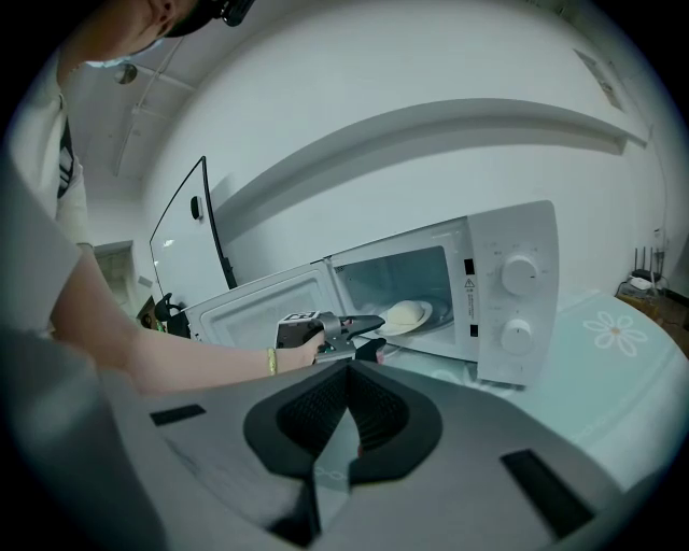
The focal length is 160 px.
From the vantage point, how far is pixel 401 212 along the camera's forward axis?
2.225ft

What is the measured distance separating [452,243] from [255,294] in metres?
0.377

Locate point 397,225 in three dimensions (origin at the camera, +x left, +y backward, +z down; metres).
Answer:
(-0.232, -0.696, -0.230)

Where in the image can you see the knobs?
(517,274)

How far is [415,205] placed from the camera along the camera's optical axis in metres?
0.654

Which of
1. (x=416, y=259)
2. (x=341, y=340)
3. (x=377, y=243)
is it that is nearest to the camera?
(x=341, y=340)

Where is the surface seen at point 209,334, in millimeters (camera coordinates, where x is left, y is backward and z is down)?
(286, -270, 121)

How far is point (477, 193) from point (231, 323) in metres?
0.992

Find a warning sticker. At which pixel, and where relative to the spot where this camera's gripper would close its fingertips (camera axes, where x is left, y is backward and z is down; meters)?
(469,285), offset (-0.182, -0.091, -0.040)

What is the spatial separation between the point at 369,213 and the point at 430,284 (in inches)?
16.50

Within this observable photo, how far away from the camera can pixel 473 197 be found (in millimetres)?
572

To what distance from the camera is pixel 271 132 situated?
0.576m

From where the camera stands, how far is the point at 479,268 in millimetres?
162

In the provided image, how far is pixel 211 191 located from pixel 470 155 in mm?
1385

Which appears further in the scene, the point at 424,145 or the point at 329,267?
the point at 424,145

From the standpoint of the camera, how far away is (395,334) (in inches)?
13.10

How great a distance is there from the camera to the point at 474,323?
205 mm

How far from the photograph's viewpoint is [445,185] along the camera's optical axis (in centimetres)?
59.6

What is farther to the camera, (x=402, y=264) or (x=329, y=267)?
(x=402, y=264)
